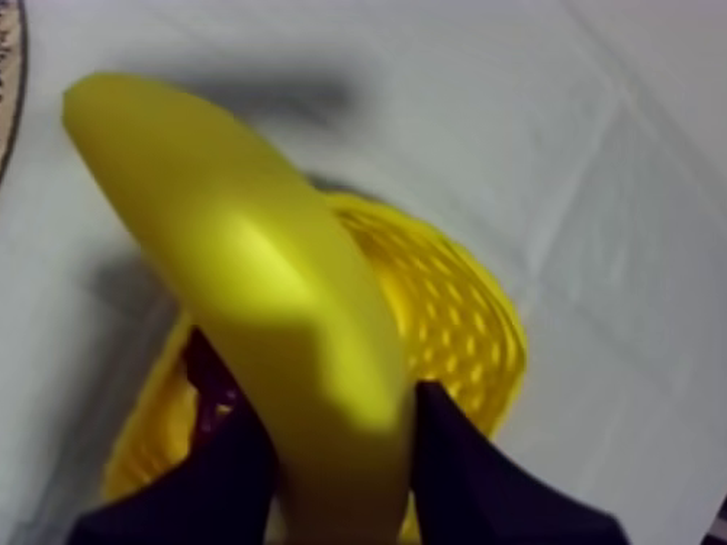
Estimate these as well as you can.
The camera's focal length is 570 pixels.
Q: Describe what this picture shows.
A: A yellow banana is held between dark gripper fingers above a yellow perforated basket with a dark purplish-red item in it.
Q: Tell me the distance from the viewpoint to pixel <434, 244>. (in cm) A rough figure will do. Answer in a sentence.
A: Seen from the camera, pixel <434, 244> lies at a depth of 27 cm.
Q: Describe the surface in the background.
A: It is a whitish-grey surface with visible creases.
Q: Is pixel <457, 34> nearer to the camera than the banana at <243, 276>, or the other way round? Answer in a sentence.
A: Between the banana at <243, 276> and pixel <457, 34>, the one that comes first in depth is the banana at <243, 276>.
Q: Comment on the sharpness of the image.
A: Soft and rather blurry
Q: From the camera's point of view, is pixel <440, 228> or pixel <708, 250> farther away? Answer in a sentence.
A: Between pixel <708, 250> and pixel <440, 228>, the one lying at greater depth is pixel <708, 250>.
